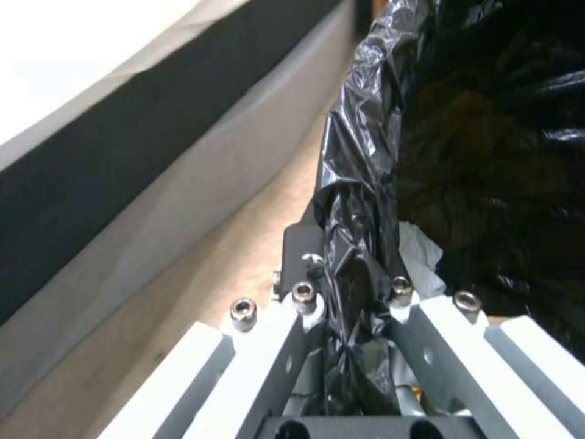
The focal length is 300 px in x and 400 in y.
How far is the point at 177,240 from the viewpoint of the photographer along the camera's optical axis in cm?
57.2

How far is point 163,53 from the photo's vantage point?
39.0 centimetres

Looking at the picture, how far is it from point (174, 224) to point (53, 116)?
0.280 metres

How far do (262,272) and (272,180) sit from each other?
21.8 cm

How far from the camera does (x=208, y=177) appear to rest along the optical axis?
568 millimetres

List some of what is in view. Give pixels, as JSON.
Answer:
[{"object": "crinkled liner", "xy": [488, 152]}]

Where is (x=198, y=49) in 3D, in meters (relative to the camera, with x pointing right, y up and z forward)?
(-0.142, 0.199, 0.456)

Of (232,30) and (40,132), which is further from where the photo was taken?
(232,30)

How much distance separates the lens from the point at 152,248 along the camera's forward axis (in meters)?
0.536

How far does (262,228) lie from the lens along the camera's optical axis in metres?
0.633

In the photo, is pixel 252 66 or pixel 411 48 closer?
pixel 411 48

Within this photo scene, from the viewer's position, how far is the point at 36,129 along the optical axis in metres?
0.272

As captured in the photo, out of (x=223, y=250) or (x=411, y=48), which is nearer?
(x=411, y=48)

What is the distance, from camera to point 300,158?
770 millimetres

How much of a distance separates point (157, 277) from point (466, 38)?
56.4cm

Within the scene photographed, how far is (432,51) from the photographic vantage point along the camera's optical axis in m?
0.135

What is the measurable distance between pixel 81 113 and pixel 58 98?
0.037 meters

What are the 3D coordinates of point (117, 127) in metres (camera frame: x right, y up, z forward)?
(-0.209, 0.087, 0.360)
